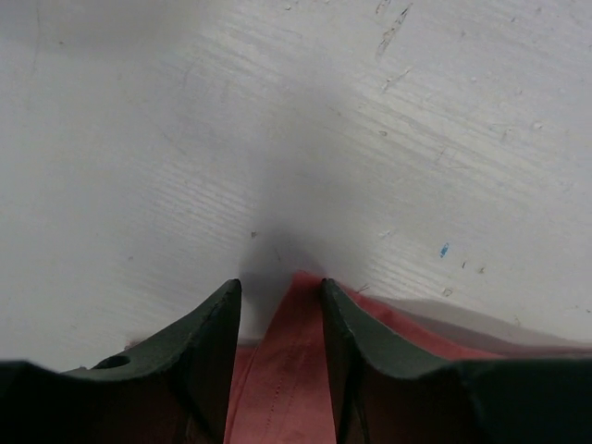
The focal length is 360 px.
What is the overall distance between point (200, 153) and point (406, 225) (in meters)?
0.086

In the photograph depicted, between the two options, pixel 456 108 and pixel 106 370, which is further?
pixel 456 108

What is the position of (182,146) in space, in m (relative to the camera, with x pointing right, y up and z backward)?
(-0.046, 0.030, -0.139)

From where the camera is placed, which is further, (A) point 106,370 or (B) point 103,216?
(B) point 103,216

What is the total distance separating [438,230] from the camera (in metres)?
0.144

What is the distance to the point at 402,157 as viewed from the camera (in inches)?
5.36

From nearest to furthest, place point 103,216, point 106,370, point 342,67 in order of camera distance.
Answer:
point 106,370, point 342,67, point 103,216

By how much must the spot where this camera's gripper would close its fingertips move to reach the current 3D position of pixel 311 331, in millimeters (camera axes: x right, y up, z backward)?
(12, -21, -6)

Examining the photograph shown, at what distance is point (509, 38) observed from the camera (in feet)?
0.401

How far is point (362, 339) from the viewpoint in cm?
8.5

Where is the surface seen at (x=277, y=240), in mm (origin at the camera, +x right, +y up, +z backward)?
(-10, -6, -148)

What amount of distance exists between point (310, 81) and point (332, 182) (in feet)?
0.124

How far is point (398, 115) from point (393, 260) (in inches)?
2.25

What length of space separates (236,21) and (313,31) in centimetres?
2.7

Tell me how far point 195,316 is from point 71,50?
109 mm

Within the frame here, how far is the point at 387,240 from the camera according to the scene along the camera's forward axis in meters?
0.146

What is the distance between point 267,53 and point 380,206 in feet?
0.232

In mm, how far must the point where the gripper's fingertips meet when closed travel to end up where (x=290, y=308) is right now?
13

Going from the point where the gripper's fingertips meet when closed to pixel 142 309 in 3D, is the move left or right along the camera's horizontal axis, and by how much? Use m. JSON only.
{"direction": "left", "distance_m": 0.063}

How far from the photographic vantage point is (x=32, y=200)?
149 millimetres

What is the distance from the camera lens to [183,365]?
7.1 cm

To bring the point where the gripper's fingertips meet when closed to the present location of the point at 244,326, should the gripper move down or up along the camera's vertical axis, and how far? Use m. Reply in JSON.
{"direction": "down", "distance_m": 0.021}

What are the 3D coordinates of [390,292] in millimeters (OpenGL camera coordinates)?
(38, -29, -153)

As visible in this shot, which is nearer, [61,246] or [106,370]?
[106,370]

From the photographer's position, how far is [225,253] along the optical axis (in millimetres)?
151

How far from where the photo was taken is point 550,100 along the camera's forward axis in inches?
5.01

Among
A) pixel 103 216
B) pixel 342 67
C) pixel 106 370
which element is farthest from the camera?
pixel 103 216
